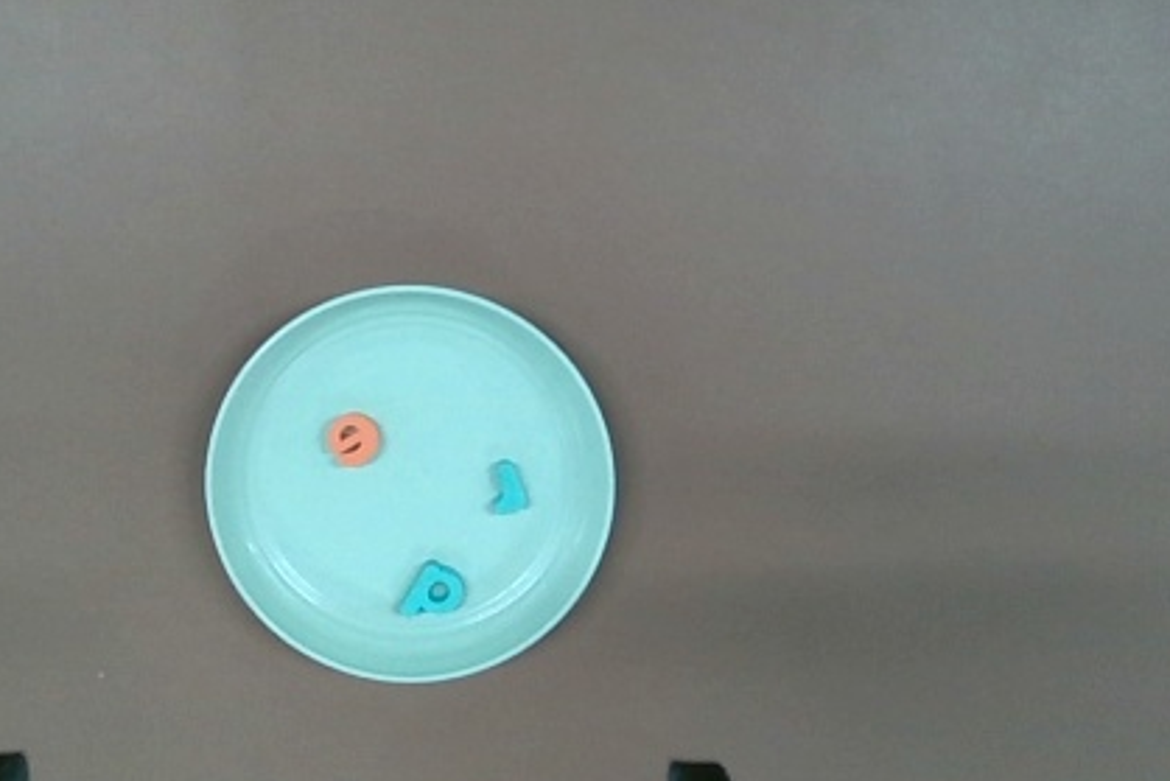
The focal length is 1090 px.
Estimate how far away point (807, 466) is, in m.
0.546
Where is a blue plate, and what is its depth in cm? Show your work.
Position in the image: (412, 463)
Edge pixels: (208, 484), (614, 484)
Apparent span = 614 - 208 = 406 px
True span ≈ 19.7 cm
Depth = focal length * true span / apparent span = 1090 * 19.7 / 406 = 52.9 cm
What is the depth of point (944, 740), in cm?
57.1
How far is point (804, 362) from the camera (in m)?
0.538
